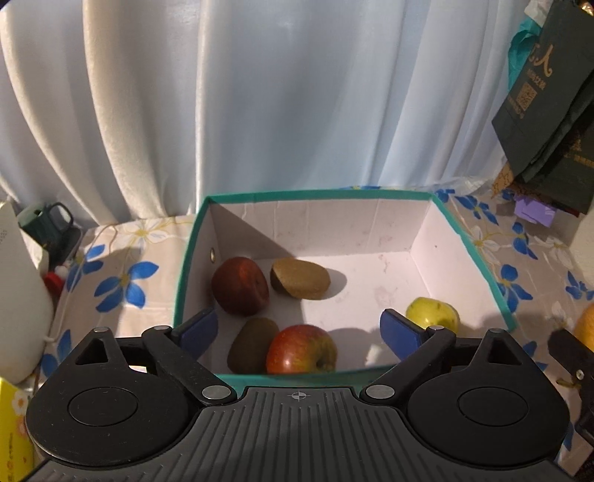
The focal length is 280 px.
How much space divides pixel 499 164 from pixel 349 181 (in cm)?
43.0

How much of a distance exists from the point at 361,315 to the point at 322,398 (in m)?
0.27

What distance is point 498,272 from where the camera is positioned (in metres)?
0.37

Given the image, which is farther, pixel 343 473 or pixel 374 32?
pixel 374 32

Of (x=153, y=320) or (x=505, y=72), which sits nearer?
(x=153, y=320)

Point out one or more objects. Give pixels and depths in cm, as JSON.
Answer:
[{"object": "kiwi", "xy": [300, 278], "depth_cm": 31.3}, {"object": "dark red apple", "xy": [240, 285], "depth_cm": 27.4}, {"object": "box", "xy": [467, 243], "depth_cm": 26.1}]

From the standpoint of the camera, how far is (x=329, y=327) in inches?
11.94

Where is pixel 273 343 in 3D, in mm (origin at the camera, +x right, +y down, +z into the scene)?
(-20, 83, 222)

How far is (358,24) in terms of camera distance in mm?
295

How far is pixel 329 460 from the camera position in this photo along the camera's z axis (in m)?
0.04

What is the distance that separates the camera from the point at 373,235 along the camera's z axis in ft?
1.20

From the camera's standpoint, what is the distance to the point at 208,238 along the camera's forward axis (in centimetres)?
30.4

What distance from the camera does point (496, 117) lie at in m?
0.39

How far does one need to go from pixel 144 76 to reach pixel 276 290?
0.32m

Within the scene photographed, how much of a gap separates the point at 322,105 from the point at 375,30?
5.88 inches

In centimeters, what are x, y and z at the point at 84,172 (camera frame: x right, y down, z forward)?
(-34.4, -11.6, 34.1)

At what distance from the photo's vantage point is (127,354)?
7.8cm
